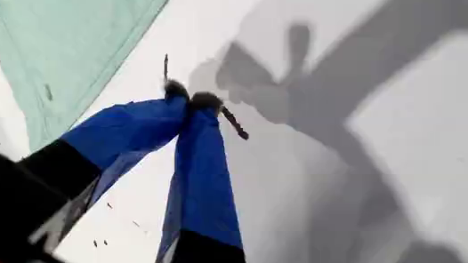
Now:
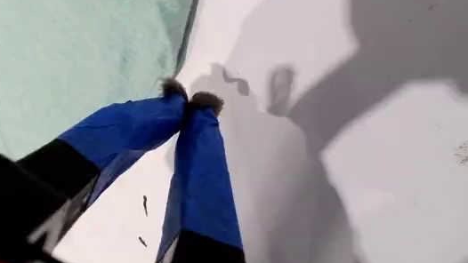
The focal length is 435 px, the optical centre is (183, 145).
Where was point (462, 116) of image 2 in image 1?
out of view
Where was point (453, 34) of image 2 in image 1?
out of view
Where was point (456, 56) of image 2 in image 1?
out of view
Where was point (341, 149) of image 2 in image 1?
[434, 60]
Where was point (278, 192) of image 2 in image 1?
[337, 118]
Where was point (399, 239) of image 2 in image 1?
out of view
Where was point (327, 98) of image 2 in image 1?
out of view
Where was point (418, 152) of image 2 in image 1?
out of view
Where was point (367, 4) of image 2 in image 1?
out of view
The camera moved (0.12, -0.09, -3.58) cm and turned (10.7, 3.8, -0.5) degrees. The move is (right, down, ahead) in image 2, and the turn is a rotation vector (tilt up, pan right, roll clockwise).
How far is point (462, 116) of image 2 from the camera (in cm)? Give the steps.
In image 1: out of view, so can't triangulate
Depth by eye ~ 13.1 cm
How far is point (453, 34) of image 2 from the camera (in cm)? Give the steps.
In image 1: out of view, so can't triangulate
Depth by eye ~ 12.9 cm
